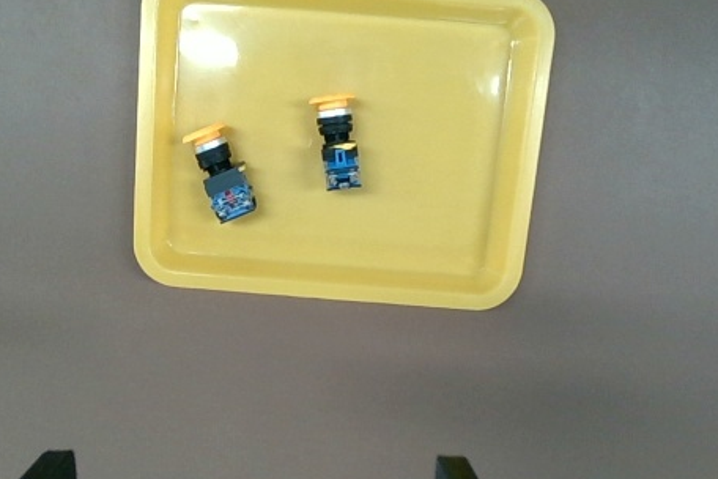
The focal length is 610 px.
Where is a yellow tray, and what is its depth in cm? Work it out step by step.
Location: (443, 63)
Opposite edges: (139, 121), (536, 151)
Span in the image = sqrt((536 - 139)^2 + (151 - 121)^2) = 398 px
Physical span: about 33.3 cm
Depth = focal length * physical span / span in the image = 610 * 33.3 / 398 = 51.0 cm
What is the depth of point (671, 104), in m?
0.52
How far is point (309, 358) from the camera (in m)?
0.56
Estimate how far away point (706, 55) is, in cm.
51.2
